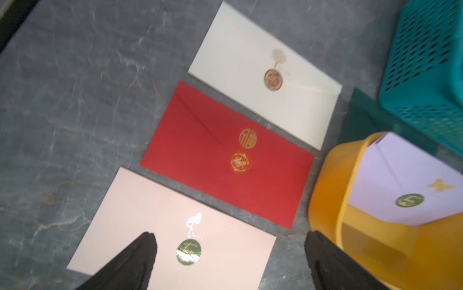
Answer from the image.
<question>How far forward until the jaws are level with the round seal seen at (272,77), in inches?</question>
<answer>7.6in</answer>
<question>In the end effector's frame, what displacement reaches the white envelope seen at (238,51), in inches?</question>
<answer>Right: 0.5in, then up: 3.8in, then forward: 7.7in</answer>
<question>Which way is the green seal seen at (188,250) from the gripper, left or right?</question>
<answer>Left</answer>
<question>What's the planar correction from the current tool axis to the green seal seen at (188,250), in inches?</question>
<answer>Left: 2.0in, then down: 4.4in</answer>
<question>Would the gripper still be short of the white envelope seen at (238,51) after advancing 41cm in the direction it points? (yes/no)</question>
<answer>No</answer>
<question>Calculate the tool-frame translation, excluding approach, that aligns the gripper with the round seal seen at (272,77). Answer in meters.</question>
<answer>Right: 0.063m, then up: 0.064m</answer>
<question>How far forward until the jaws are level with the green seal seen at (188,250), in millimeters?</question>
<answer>64mm</answer>
